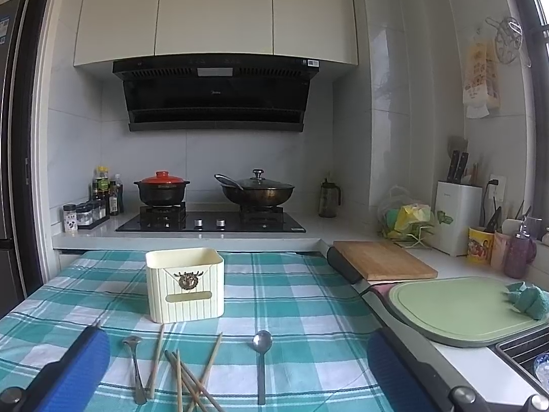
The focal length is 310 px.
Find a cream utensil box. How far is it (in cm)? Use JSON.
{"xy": [185, 280], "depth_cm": 62.3}
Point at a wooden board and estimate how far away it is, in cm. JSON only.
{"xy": [379, 261], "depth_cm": 79.7}
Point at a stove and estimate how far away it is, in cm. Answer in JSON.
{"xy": [154, 217], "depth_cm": 132.6}
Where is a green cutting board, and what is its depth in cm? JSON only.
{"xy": [464, 312], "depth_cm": 49.0}
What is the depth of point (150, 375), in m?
0.46
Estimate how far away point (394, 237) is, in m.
1.05
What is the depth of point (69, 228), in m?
1.14
